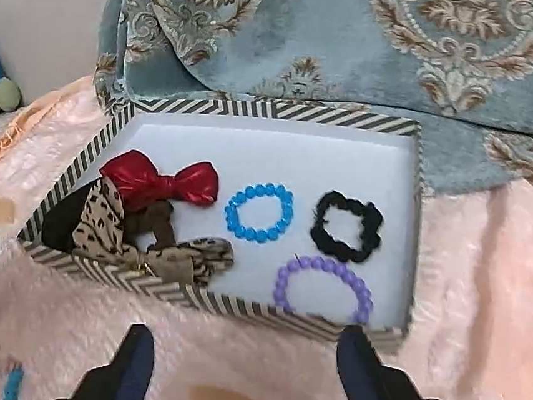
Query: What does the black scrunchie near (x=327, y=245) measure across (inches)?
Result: roughly 2.2 in
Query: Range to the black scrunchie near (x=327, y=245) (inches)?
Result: roughly 11.4 in
